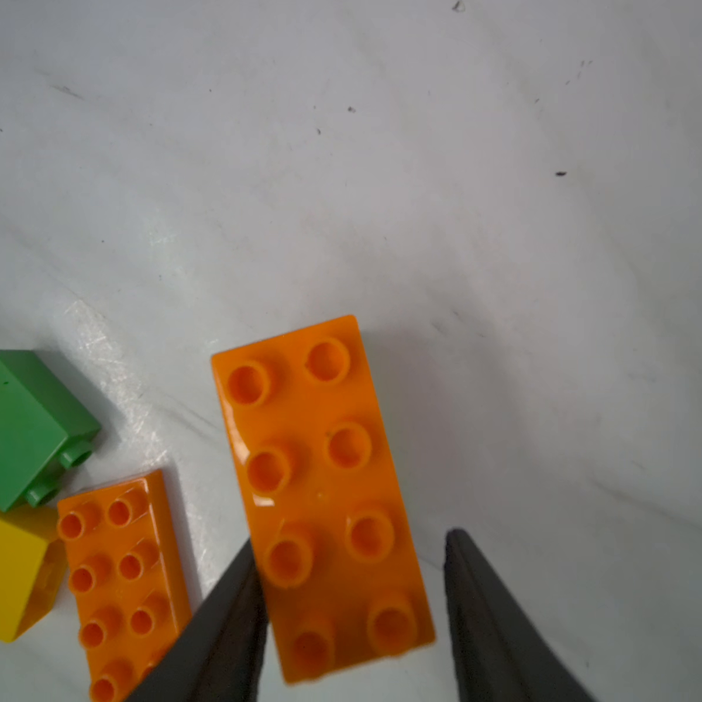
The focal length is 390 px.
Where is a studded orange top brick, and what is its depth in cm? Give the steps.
Pixel: (314, 466)
Edges: (247, 517), (397, 480)
Size in the image = √((397 − 247)² + (517 − 480)²) = 154 px
True size ≈ 3.0 cm
Distance from the camera = focal length × true size / size in the image = 390 × 3.0 / 154 = 7.6 cm
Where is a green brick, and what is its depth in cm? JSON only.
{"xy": [14, 425], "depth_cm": 12.4}
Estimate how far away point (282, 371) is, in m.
0.079
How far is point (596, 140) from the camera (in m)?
0.140
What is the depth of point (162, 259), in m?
0.142
